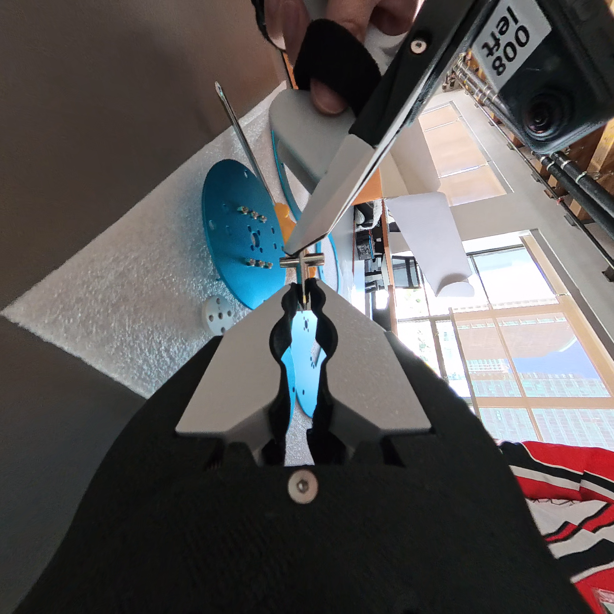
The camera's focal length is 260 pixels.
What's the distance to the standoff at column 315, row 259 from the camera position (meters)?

about 0.15 m

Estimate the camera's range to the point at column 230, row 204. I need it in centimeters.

about 12 cm

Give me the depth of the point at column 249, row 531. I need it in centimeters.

about 4 cm

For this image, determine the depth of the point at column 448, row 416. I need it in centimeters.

about 7 cm

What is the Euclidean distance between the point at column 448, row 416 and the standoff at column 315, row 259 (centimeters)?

about 10 cm

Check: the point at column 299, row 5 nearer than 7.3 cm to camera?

nope

